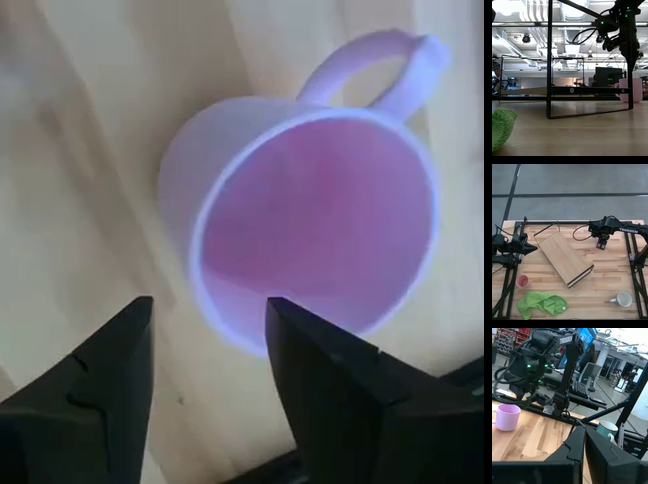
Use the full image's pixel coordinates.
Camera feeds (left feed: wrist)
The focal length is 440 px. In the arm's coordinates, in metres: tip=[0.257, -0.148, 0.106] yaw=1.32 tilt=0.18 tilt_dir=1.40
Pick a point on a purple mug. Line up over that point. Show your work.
Purple mug: pixel (309, 221)
Going straight down, the gripper lands at: (165, 210)
Gap right in the picture ≈ 0.069 m
Gap up in the picture ≈ -0.007 m
Picture right, in the arm's axes = (cos(yaw), sin(yaw)) = (cos(1.32), sin(1.32)) = (0.248, 0.969)
Picture up, in the arm's axes = (-sin(yaw), cos(yaw)) = (-0.969, 0.248)
Move = gap right × picture right + gap up × picture up = 0.069 × (0.248, 0.969) + (-0.007) × (-0.969, 0.248) = (0.024, 0.065) m
Goal = tip + move = (0.257, -0.148) + (0.024, 0.065) = (0.281, -0.083) m
Length of the move = √(0.024² + 0.065²) = 0.069 m
Lined up to begin with (within 0.02 m)? 0.069 ≥ 0.02, so no
